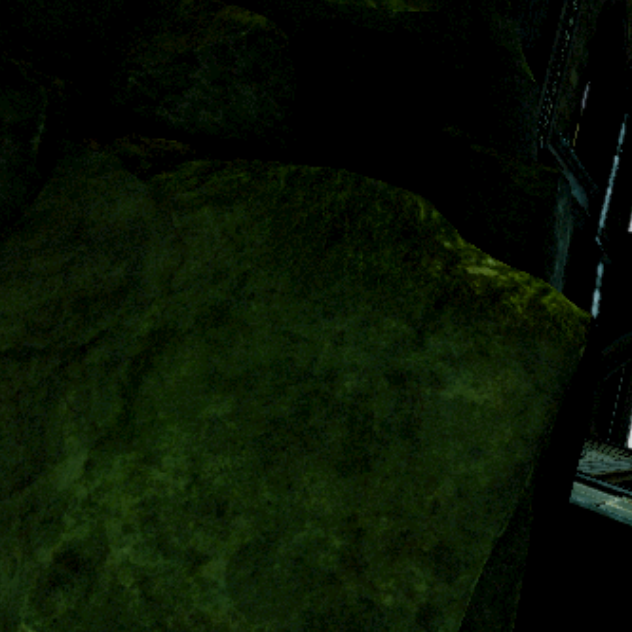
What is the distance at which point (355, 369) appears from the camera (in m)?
2.44

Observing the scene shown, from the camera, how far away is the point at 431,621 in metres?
2.05

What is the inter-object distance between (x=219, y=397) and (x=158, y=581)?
0.62 meters

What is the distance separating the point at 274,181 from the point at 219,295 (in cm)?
72

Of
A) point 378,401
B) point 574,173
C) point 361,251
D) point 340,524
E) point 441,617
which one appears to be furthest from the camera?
point 574,173

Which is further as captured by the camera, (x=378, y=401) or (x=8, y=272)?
(x=8, y=272)

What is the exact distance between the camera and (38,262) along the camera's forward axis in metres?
2.89

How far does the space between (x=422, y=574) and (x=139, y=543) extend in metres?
0.95

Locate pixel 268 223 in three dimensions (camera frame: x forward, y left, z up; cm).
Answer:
(280, 21, 44)

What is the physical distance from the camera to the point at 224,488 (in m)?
2.24

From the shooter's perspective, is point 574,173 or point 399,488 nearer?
point 399,488

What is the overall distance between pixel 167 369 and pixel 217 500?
0.53 meters

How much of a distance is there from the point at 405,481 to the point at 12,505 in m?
1.39

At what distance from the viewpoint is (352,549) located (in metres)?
2.17

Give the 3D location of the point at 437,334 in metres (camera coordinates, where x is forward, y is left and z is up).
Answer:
(2.47, -0.50, -0.07)

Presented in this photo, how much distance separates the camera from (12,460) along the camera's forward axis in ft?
7.97

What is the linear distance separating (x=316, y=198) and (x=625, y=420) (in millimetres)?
26306

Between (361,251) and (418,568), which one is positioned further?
(361,251)

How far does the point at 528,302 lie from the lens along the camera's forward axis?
259 cm

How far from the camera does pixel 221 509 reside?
221 cm

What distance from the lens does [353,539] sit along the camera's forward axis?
218 cm

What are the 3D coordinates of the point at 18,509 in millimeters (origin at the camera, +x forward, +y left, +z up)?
(2294, 1022, -654)

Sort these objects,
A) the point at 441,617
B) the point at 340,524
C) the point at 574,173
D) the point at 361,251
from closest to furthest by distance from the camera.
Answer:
the point at 441,617
the point at 340,524
the point at 361,251
the point at 574,173
